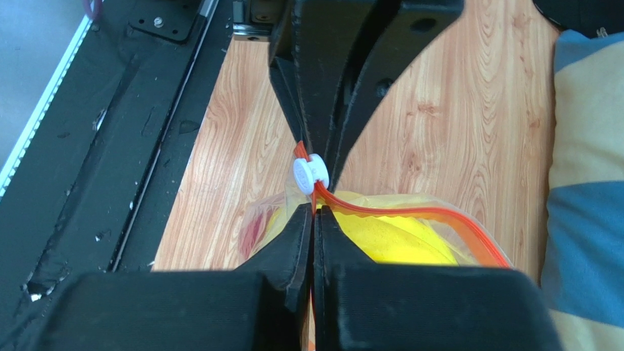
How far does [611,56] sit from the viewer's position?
0.424 meters

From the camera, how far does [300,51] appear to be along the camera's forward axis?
0.107m

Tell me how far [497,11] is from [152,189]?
0.594m

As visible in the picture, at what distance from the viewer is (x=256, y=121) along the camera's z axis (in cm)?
40.3

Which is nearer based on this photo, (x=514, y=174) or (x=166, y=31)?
(x=166, y=31)

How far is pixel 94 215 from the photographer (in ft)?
1.102

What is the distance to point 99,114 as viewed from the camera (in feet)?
1.184

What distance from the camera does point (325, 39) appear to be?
10.3 cm

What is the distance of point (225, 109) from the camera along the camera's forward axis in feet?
1.308

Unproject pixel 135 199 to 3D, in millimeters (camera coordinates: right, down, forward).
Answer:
(-191, 26, 352)

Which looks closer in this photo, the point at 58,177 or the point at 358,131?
the point at 358,131

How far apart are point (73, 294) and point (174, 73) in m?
0.412

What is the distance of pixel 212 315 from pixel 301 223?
0.291 feet

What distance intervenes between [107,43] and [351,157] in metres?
0.322

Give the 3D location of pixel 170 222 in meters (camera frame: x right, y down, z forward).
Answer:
(-0.153, 0.051, 0.352)

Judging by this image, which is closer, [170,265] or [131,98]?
[170,265]

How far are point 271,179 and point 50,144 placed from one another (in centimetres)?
23.6

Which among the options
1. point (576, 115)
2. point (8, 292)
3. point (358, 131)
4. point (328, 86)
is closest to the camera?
point (328, 86)

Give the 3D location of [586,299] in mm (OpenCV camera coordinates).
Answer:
(289, 130, 341)

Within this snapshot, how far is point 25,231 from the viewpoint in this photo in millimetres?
317

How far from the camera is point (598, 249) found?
1.153 feet

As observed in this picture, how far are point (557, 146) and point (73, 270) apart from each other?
1.987 ft

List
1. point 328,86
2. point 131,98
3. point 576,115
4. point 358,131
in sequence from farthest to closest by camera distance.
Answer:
point 576,115 → point 131,98 → point 358,131 → point 328,86
